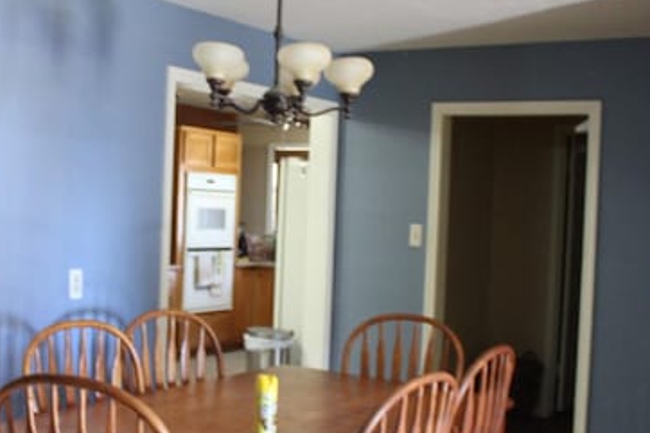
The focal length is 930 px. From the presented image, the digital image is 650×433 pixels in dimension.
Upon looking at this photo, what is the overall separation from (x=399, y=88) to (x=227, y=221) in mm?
3161

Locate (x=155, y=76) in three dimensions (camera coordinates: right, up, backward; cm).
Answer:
(-74, 61, -399)

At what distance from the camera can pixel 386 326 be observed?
211 inches

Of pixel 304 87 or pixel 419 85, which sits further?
pixel 419 85

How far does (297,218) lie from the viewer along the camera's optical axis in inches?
236

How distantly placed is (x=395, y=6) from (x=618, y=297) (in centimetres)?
186

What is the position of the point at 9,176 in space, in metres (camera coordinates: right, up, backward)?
(-1.16, 0.15, -3.33)

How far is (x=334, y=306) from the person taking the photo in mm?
5381

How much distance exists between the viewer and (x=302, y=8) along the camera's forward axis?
4138 mm

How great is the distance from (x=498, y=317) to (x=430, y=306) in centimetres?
176

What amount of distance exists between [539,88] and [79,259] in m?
2.57

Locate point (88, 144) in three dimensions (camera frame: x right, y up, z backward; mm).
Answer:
(-952, 291, -3679)

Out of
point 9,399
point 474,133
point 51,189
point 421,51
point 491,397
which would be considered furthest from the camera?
point 474,133

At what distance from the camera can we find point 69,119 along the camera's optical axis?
11.7 feet

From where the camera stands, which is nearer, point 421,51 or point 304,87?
point 304,87

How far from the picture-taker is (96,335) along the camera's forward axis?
11.7 feet

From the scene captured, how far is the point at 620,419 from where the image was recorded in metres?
4.73

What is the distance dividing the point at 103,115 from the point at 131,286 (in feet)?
2.44

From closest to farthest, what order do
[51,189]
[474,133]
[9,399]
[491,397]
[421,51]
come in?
[9,399] < [491,397] < [51,189] < [421,51] < [474,133]

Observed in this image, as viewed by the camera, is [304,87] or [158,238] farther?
[158,238]

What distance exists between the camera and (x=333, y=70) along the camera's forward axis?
3070 mm

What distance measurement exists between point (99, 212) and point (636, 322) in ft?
8.79

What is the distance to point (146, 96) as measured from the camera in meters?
3.95
